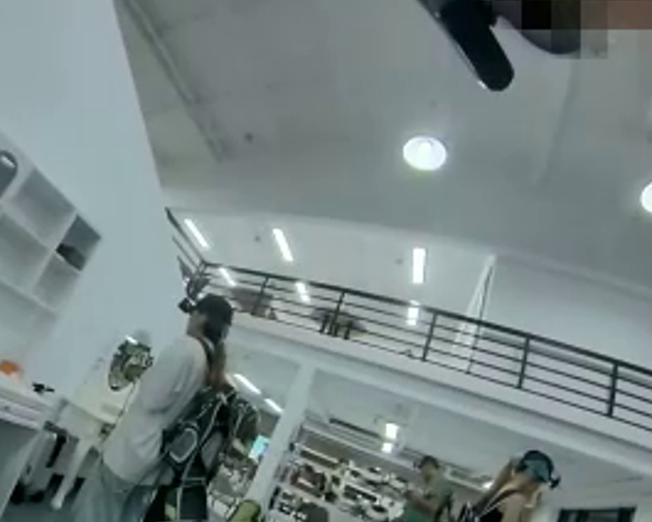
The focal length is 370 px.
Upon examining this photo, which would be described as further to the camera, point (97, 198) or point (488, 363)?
point (488, 363)

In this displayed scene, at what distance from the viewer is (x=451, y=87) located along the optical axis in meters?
5.341

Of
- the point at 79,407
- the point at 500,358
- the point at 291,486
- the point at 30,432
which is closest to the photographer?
the point at 30,432

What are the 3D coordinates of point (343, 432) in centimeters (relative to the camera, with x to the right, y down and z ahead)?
(37.3, 255.7, 541.1)

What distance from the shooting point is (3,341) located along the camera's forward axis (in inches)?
62.24

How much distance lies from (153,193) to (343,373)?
10.256 ft

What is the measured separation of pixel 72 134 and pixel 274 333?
11.777 feet

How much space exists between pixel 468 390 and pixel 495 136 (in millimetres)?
3630

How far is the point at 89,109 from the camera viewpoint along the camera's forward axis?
2110 millimetres

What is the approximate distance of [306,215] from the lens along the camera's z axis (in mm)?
6268

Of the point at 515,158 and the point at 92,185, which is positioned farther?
the point at 515,158

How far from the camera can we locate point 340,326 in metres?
5.698

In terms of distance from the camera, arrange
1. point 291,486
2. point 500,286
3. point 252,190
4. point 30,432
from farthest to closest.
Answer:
point 252,190
point 500,286
point 291,486
point 30,432

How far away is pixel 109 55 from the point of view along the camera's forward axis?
2216mm

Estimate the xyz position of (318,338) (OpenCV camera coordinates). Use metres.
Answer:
(-0.071, 0.992, 4.834)

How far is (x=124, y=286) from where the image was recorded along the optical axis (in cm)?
260.3

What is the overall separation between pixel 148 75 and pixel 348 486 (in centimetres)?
710.3

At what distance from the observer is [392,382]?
4.515 meters

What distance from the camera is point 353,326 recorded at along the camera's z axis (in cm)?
563.8

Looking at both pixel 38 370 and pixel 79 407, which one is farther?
pixel 79 407

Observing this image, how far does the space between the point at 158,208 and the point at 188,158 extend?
14.937 ft

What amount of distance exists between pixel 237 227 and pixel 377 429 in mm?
4312

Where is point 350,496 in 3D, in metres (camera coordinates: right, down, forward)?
(0.514, 3.104, 4.532)
